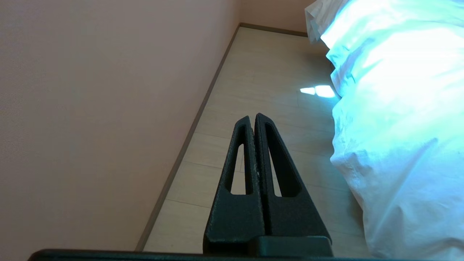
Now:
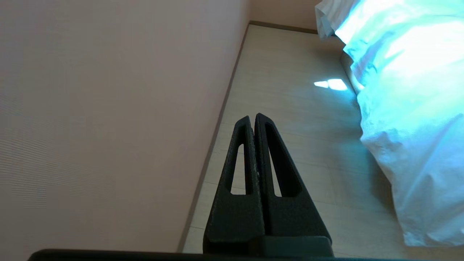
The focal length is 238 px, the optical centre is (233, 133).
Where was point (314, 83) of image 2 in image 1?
[300, 89]
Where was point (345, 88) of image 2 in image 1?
[333, 95]
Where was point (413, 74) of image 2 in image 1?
[389, 88]
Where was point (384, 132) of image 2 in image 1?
[354, 154]
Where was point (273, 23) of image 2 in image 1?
[264, 26]
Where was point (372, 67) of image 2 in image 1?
[350, 77]
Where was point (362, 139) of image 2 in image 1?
[332, 159]
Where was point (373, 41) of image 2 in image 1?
[354, 47]
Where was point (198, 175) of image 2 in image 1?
[155, 194]
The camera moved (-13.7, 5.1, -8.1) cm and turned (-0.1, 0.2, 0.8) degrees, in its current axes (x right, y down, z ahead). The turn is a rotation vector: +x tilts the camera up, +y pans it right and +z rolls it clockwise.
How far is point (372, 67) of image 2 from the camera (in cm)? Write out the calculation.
Same point in image 1: (350, 77)
Lens distortion: small
Corrected for the turn = (350, 77) rotated by (0.1, -0.2, -0.8) degrees = (348, 75)
Parallax in x = 348 - 372 = -24 px
Pixels from centre = 348 - 233 = 115 px
Depth = (focal length * move right - pixels from centre * move ahead) / parallax = (238 * (-13.7) - 115 * (-8.1)) / (-24) = (-3260.6 - (-931.5)) / (-24) = -2329.1 / (-24) = 97.0 cm
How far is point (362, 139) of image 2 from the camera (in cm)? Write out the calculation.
Same point in image 1: (332, 159)
Lens distortion: small
Corrected for the turn = (332, 159) rotated by (0.1, -0.2, -0.8) degrees = (331, 157)
Parallax in x = 331 - 362 = -31 px
Pixels from centre = 331 - 233 = 98 px
Depth = (focal length * move right - pixels from centre * move ahead) / parallax = (238 * (-13.7) - 98 * (-8.1)) / (-31) = (-3260.6 - (-793.8)) / (-31) = -2466.8 / (-31) = 79.6 cm
